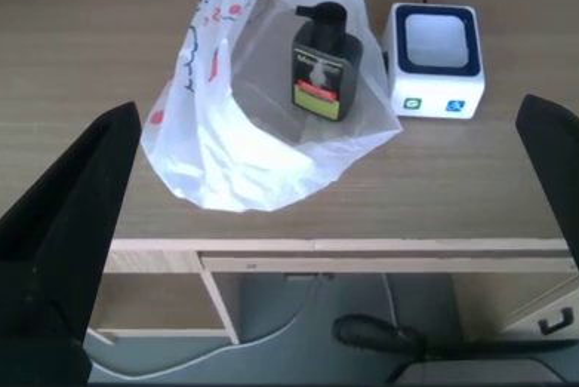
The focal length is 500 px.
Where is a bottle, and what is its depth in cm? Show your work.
Location: (326, 46)
Edges: (292, 61), (360, 61)
Span in the image = 360 - 292 = 68 px
Actual span ≈ 6.6 cm
Distance from the camera = focal length × actual span / span in the image = 500 × 6.6 / 68 = 48.5 cm
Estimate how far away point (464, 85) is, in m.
0.500
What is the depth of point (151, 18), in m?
0.623
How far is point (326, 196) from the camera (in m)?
0.487
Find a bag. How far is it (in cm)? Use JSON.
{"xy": [243, 151], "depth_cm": 40.0}
